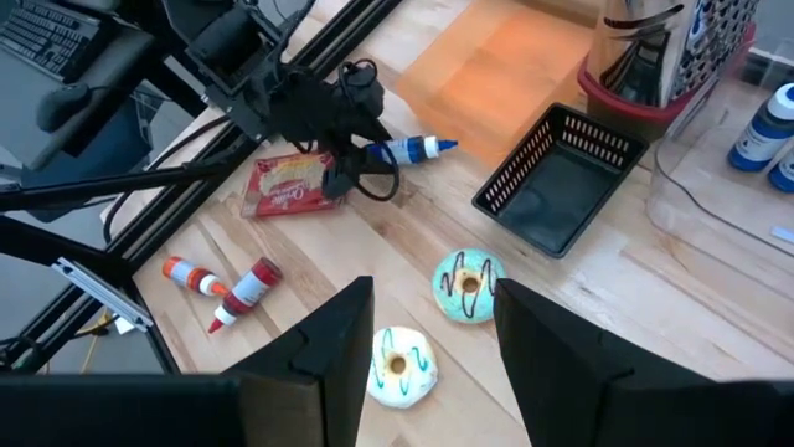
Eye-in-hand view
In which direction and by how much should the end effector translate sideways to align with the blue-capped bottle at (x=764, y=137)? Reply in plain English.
From here, 32.1 cm to the right.
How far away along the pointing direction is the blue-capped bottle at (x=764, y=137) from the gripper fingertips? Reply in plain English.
Roughly 27.2 cm.
